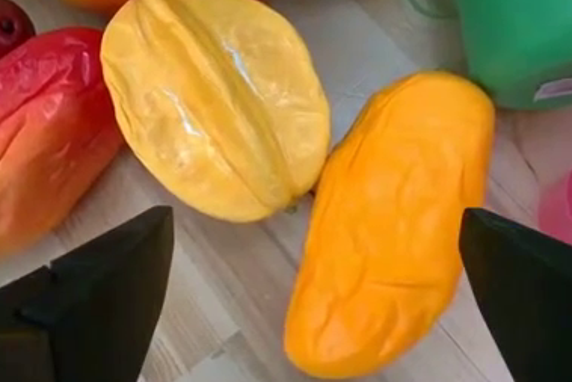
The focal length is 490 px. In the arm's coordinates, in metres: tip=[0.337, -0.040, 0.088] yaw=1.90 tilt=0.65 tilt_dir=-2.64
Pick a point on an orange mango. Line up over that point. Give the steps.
Orange mango: pixel (388, 219)
Spot straight below the gripper: (326, 246)
Error right in the image ≈ 0.021 m
Error up in the image ≈ 0.008 m
Image right, in the arm's axes = (cos(yaw), sin(yaw)) = (cos(1.90), sin(1.90)) = (-0.323, 0.946)
Image up, in the arm's axes = (-sin(yaw), cos(yaw)) = (-0.946, -0.323)
Move = error right · image right + error up · image up = 0.021 · (-0.323, 0.946) + 0.008 · (-0.946, -0.323) = (-0.014, 0.017) m
Goal = tip + move = (0.337, -0.040) + (-0.014, 0.017) = (0.323, -0.023) m
Distance to move = √((-0.014)² + 0.017²) = 0.022 m
Lined up already (within 0.02 m)? 0.022 ≥ 0.02, so no
